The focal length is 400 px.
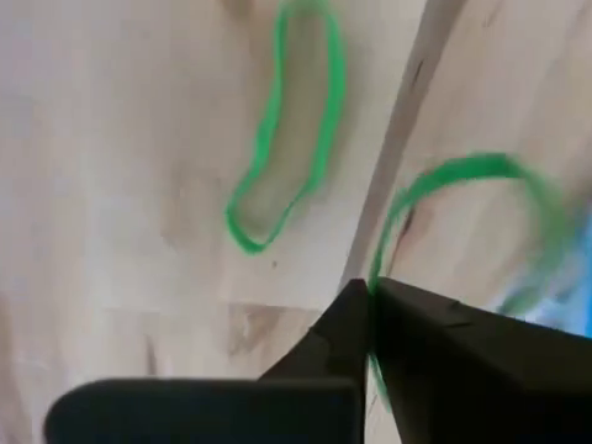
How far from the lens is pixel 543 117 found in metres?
0.12

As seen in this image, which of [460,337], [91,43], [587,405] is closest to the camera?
[587,405]

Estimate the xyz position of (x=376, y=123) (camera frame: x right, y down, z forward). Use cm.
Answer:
(2.5, -3.0, 12.2)

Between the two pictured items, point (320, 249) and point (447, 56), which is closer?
point (447, 56)

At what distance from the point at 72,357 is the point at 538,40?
0.657ft

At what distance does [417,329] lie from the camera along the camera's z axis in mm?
71

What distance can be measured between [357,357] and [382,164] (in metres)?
0.08

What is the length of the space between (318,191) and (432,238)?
47 millimetres

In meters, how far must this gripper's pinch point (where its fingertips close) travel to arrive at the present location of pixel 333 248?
0.04

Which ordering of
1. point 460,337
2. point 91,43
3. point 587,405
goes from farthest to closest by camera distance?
point 91,43 → point 460,337 → point 587,405

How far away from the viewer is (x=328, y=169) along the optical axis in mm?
129

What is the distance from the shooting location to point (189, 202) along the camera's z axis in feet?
0.44

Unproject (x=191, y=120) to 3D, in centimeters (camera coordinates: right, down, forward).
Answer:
(-3.0, -3.0, 12.0)

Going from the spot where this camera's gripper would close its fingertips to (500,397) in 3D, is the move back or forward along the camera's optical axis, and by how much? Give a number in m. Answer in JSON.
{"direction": "back", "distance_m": 0.075}

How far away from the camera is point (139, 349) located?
0.543ft

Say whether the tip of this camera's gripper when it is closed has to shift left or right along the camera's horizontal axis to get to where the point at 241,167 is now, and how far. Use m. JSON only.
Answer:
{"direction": "left", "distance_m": 0.037}

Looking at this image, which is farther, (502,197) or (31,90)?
(502,197)

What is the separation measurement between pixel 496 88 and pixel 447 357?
0.304 ft

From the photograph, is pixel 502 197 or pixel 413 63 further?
pixel 502 197

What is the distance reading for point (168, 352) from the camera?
0.17 m

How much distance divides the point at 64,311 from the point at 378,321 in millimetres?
126

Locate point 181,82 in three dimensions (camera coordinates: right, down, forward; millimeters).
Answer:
(-32, -39, 115)

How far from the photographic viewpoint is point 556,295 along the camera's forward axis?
0.514 ft

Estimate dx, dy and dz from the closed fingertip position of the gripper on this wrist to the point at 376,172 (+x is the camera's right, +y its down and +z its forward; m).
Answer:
(0.007, -0.036, 0.023)

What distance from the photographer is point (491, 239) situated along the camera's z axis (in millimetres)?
146

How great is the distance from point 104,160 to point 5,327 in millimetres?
82

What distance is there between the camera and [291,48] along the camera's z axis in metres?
0.11
